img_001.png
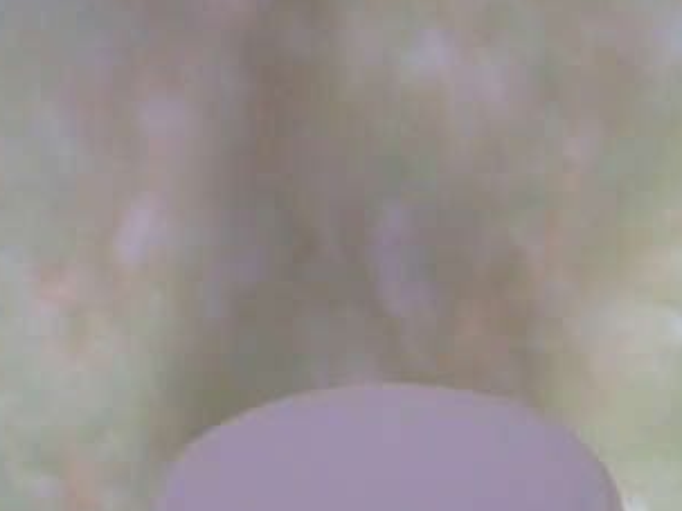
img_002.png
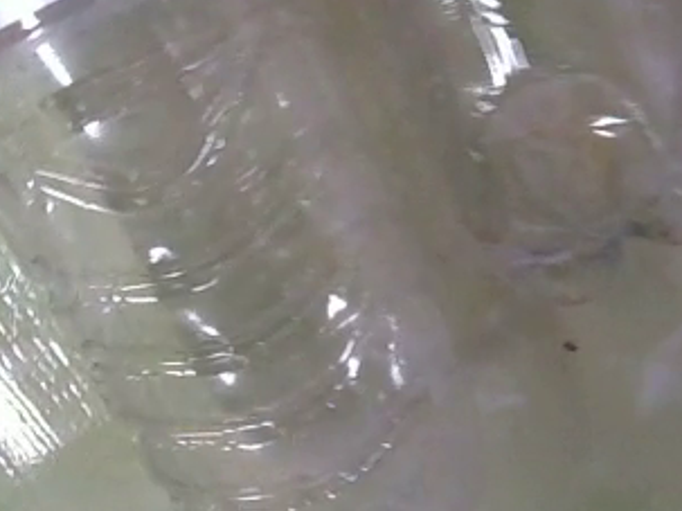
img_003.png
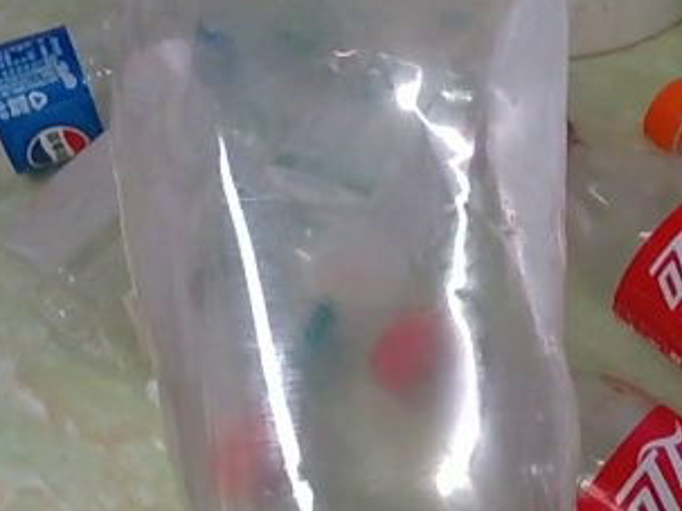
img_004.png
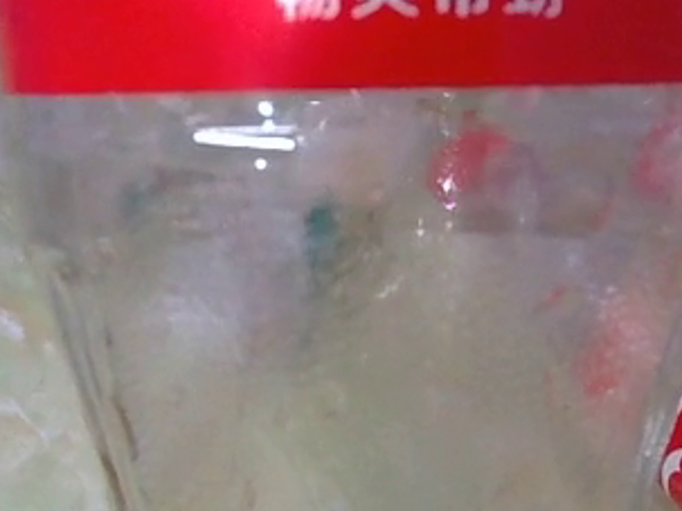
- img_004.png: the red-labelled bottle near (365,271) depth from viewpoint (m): 0.06
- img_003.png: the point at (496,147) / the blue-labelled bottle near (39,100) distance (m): 0.31
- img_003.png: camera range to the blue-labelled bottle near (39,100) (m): 0.36
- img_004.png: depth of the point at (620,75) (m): 0.06
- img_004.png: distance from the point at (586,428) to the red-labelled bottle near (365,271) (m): 0.02
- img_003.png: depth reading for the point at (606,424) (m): 0.24
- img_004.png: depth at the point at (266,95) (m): 0.06
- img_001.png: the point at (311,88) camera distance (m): 0.15
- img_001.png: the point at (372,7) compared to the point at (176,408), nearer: point at (372,7)
